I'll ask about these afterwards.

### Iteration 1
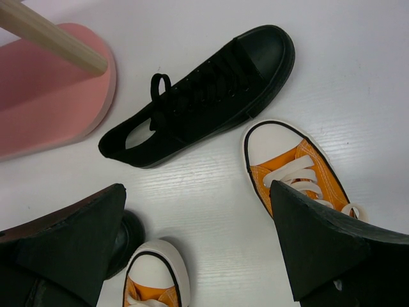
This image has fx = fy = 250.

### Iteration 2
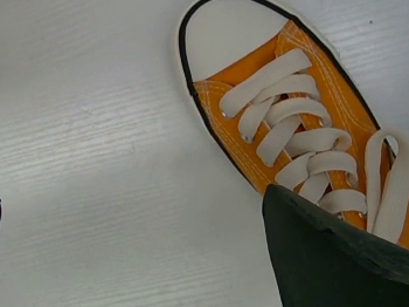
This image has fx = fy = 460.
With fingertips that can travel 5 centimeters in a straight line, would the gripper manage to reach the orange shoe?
nope

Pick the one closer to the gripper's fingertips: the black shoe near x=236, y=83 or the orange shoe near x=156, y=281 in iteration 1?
black shoe

